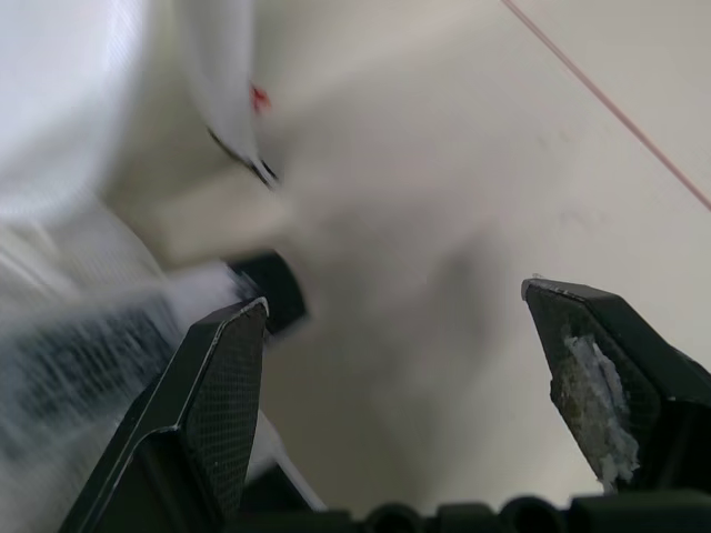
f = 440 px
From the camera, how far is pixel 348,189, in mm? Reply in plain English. From where the picture was taken, pixel 348,189 is about 170 millimetres away.
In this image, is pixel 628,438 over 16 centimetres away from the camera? no
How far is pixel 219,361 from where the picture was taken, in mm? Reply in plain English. In this image, the depth of pixel 219,361 is roughly 73 millimetres.
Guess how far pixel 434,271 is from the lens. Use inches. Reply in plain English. Pixel 434,271 is at a depth of 6.5 inches.
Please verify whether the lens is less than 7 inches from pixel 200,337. yes
